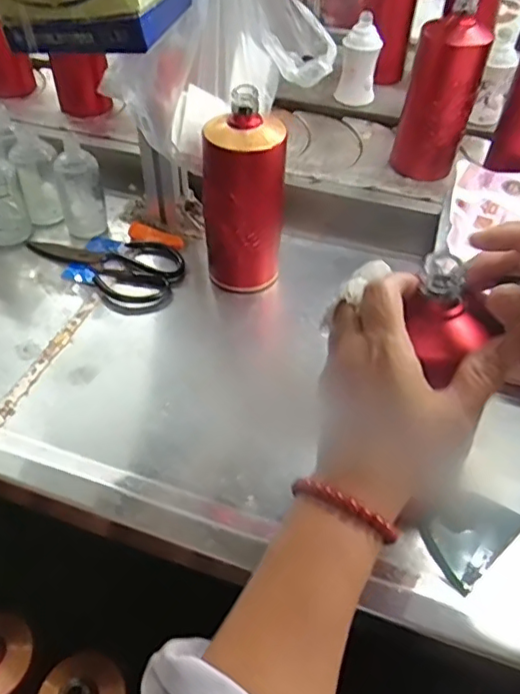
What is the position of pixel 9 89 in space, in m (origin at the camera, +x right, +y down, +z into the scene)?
(-0.417, -0.428, 0.928)

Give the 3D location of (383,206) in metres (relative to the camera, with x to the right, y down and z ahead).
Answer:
(0.149, -0.170, 0.696)

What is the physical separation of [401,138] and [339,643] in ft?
2.168

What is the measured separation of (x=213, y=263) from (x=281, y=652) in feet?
1.460

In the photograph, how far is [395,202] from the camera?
27.72 inches

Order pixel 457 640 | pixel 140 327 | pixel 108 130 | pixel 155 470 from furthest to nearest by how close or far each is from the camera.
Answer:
pixel 108 130
pixel 140 327
pixel 155 470
pixel 457 640

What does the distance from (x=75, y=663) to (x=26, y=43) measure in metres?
0.553

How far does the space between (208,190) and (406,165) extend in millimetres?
352

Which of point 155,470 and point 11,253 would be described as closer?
point 155,470

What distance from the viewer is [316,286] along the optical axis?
2.197ft

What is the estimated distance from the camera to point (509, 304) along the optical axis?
302mm

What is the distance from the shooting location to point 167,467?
489 mm

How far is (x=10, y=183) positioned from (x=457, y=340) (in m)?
0.573

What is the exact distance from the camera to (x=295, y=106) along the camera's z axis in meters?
0.916

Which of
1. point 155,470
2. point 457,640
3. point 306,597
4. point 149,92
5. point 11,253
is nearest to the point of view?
point 306,597

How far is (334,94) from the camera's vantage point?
918mm

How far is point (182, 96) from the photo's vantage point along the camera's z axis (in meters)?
0.560

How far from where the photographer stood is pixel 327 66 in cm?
60.2

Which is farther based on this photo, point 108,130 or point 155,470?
point 108,130

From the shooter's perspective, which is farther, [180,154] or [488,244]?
[180,154]

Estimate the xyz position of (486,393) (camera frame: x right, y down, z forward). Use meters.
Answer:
(0.118, 0.024, 0.303)

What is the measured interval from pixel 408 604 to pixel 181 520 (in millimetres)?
176

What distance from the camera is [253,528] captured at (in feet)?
1.460
